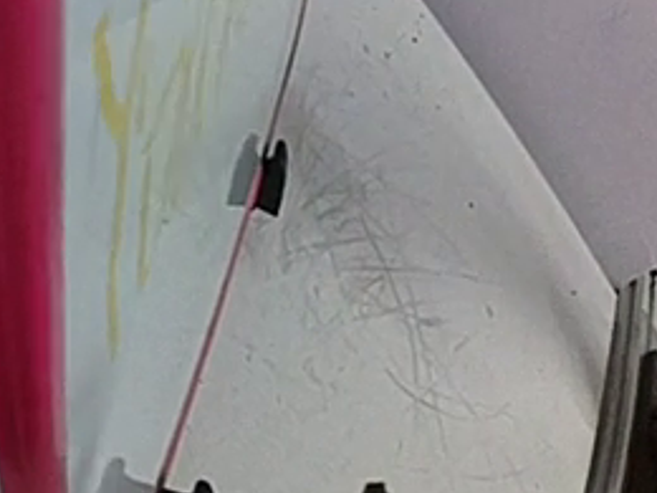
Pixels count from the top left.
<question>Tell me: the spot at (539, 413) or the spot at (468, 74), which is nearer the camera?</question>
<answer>spot at (539, 413)</answer>
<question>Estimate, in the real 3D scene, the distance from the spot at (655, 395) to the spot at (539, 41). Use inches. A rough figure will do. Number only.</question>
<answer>12</answer>
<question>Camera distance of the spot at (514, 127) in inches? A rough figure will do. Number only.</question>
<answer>29</answer>
